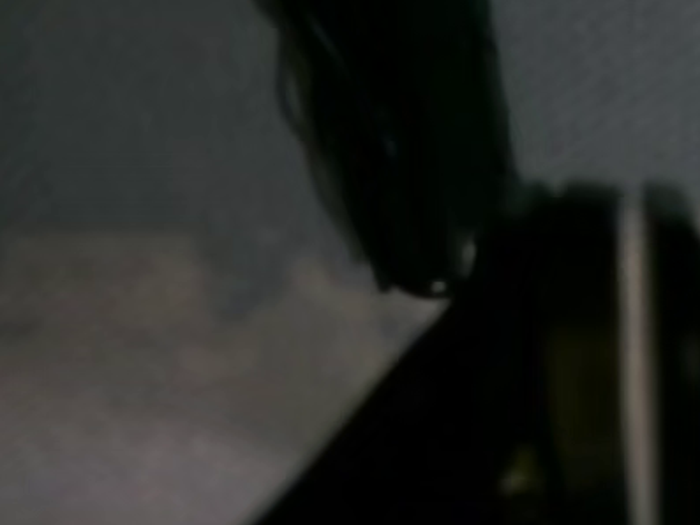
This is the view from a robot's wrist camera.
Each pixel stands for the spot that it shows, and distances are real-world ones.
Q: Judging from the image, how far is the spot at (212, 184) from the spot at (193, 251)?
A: Straight-line distance, the spot at (212, 184) to the spot at (193, 251): 5.8 cm.
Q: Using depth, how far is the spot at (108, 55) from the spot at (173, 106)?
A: The distance separating the spot at (108, 55) and the spot at (173, 106) is roughly 4.5 cm.
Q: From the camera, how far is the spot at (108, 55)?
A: The spot at (108, 55) is at a depth of 65.3 cm.
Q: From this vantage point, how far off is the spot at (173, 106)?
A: From the lens, the spot at (173, 106) is about 66.4 cm away.
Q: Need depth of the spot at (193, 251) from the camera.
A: Measured from the camera, the spot at (193, 251) is 72.7 cm away.
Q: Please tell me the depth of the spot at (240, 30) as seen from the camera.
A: From where the picture was taken, the spot at (240, 30) is about 62.6 cm away.
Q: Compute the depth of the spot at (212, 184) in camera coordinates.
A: The z-distance from the camera to the spot at (212, 184) is 69.2 cm.
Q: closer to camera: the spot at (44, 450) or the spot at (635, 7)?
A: Of the spot at (44, 450) and the spot at (635, 7), nearest the camera position is the spot at (635, 7).
